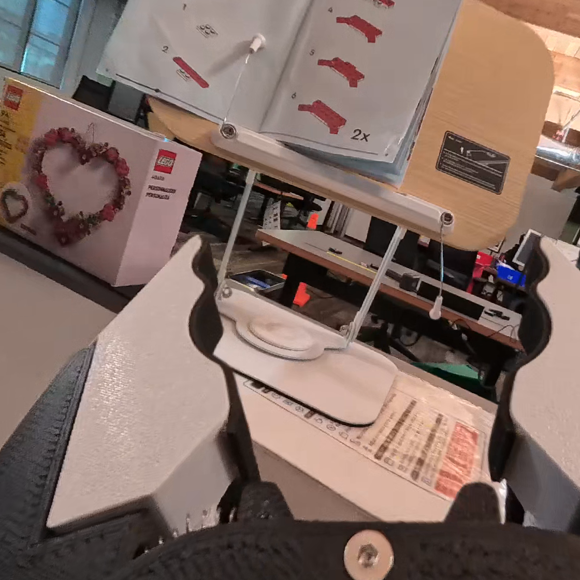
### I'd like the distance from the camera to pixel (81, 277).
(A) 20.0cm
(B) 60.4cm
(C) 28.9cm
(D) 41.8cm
D

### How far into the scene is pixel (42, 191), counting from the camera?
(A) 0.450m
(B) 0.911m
A

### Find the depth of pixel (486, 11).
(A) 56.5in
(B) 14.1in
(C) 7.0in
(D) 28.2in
B

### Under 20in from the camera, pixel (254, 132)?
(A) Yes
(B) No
A

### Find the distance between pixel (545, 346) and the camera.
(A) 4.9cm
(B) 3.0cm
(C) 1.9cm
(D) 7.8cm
D

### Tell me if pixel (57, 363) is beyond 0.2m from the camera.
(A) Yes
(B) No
A

